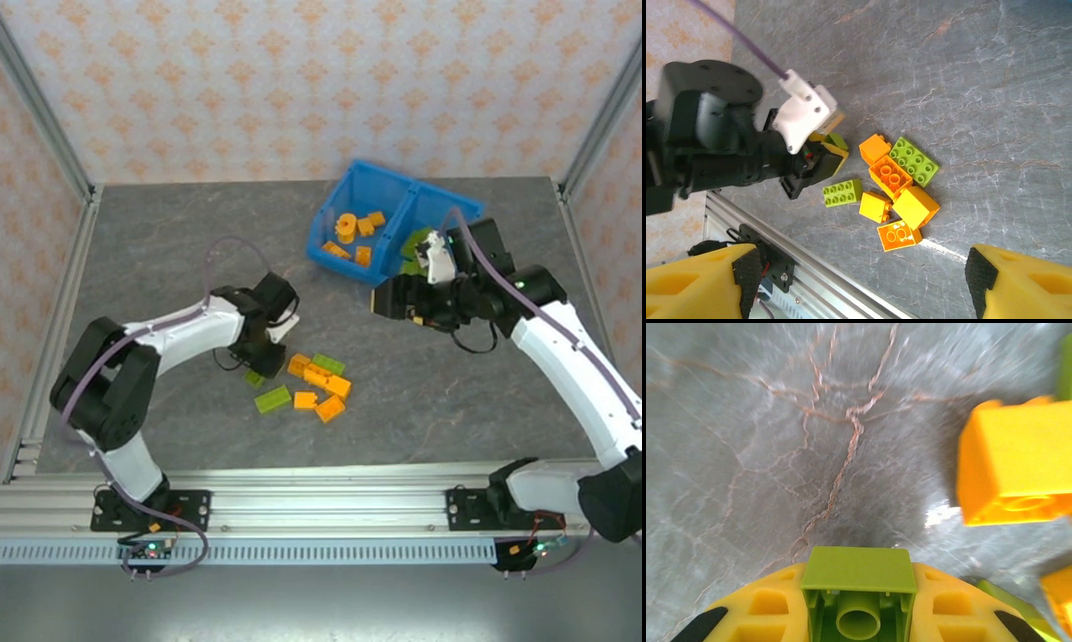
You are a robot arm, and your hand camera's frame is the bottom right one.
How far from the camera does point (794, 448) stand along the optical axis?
9.7cm

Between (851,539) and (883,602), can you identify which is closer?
(883,602)

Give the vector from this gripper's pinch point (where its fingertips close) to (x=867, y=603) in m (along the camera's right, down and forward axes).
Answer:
(0.002, 0.000, -0.018)

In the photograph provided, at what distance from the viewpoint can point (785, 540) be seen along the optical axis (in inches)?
4.31

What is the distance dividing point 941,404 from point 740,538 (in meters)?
0.095

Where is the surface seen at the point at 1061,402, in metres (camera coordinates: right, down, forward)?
(0.069, -0.027, 0.086)

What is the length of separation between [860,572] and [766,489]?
0.167ft

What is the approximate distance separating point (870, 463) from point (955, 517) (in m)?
0.041

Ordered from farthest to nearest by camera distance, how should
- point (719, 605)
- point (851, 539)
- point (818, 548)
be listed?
point (851, 539)
point (818, 548)
point (719, 605)

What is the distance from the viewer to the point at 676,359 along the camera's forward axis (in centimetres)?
8.8

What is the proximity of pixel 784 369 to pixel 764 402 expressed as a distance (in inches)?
0.53

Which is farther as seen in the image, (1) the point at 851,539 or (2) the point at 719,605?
(1) the point at 851,539

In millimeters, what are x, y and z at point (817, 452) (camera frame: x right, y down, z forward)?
(-14, -11, 97)

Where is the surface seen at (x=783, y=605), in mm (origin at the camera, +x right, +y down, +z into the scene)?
(-19, 33, 70)

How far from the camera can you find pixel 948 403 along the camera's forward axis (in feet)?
0.297

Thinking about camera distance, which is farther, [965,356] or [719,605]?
[965,356]

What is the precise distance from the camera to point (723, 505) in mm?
105

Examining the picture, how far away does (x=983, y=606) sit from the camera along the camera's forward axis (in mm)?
63

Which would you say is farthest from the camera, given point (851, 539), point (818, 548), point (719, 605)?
point (851, 539)

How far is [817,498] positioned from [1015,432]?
7.0 centimetres

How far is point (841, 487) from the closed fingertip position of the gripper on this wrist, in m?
0.035

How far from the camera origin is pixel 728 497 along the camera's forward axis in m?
0.104

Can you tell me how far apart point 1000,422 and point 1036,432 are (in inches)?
0.40

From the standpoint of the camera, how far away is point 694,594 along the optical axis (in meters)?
0.120

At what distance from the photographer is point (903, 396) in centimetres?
9.0

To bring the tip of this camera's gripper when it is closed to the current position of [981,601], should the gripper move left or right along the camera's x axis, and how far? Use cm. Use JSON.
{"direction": "right", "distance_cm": 3.0}

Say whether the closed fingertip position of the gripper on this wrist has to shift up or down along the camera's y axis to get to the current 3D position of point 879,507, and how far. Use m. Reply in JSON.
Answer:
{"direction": "up", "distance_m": 0.025}
